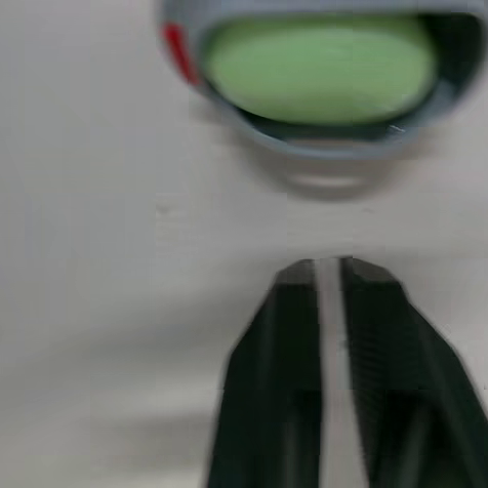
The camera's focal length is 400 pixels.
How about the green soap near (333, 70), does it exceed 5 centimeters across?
no

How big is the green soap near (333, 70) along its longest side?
4.5 centimeters, roughly.

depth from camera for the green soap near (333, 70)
Close to 7.4 centimeters.

